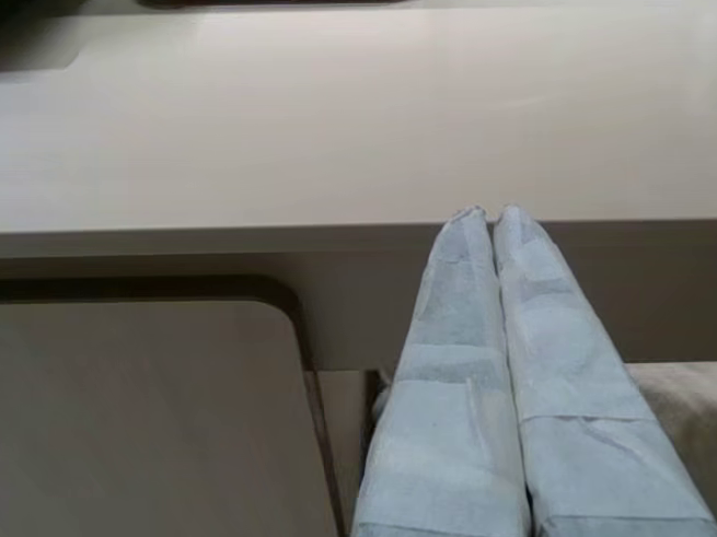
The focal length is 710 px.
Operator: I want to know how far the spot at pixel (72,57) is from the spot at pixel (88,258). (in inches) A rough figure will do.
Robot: 7 in
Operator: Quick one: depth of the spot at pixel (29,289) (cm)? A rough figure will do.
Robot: Approximately 33 cm.
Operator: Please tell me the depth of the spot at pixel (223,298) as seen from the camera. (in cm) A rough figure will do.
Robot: Approximately 32 cm.
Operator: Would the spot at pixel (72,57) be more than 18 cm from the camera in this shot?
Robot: Yep
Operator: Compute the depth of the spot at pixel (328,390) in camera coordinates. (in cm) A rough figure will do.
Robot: 40 cm from the camera.
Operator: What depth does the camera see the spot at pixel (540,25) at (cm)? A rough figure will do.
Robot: The camera is 42 cm from the spot at pixel (540,25).
